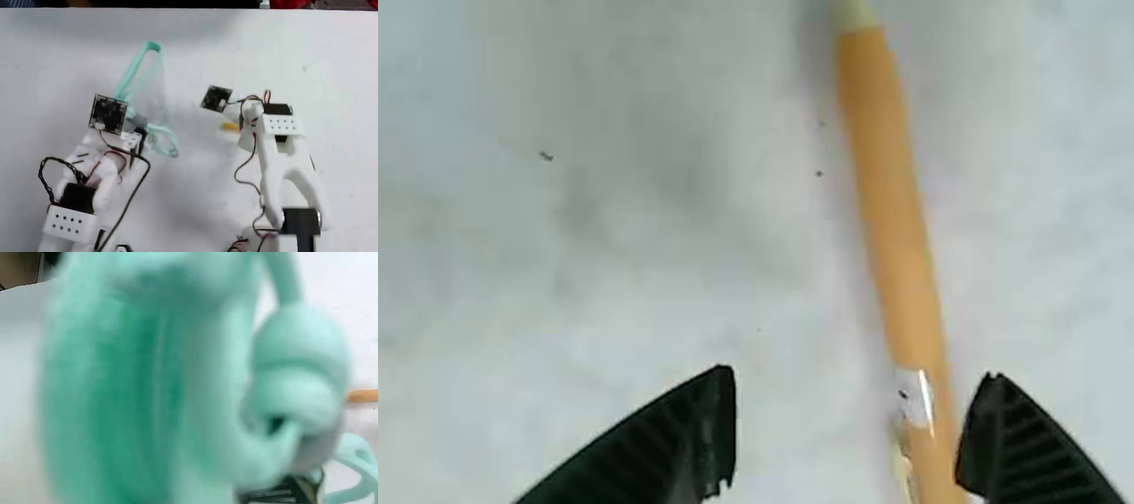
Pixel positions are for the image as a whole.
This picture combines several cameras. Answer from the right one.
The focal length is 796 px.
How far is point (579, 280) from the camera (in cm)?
16.1
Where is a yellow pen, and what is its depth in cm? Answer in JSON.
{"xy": [886, 218], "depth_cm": 16.0}
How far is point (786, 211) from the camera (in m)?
0.16
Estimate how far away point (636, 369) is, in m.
0.17
